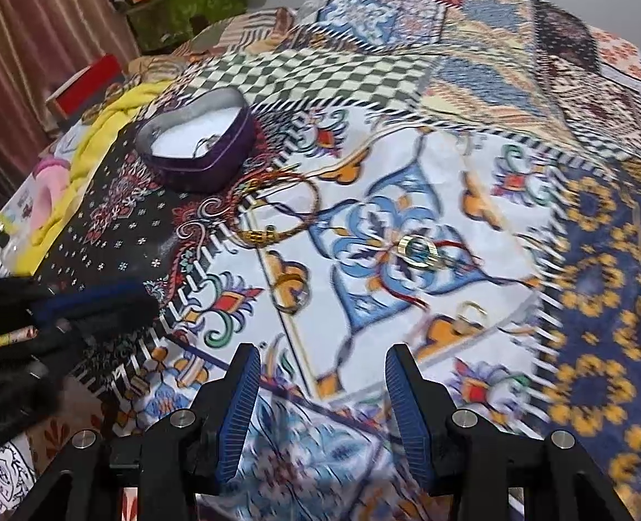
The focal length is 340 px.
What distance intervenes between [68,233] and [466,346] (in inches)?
14.18

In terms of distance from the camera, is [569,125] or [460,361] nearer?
[460,361]

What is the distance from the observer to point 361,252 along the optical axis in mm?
197

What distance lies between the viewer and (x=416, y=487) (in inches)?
4.66

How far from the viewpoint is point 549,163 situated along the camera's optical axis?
191mm

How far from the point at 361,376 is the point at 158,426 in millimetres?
105

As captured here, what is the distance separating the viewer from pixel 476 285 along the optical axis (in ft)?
0.58

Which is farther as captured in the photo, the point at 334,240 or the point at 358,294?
the point at 334,240

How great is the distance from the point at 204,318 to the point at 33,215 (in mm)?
682

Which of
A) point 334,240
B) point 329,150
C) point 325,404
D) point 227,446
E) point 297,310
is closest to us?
point 227,446

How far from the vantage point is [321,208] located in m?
0.21

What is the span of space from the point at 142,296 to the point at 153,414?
2.43 inches

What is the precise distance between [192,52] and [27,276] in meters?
1.05

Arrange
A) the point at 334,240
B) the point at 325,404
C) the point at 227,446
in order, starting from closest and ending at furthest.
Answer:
the point at 227,446
the point at 325,404
the point at 334,240

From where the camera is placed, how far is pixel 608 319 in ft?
0.41

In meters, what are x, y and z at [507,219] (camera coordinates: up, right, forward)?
(0.026, 0.116, 0.189)

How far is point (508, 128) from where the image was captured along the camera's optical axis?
21.1 centimetres

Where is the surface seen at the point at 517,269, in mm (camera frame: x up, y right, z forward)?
(-5, 115, 177)

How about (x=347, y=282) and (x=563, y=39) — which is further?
(x=563, y=39)

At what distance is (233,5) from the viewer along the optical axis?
4.335 feet

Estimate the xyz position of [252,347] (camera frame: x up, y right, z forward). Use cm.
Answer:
(-3.0, -2.4, 11.6)

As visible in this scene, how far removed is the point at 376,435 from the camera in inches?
5.48

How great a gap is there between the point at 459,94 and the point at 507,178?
0.336 feet
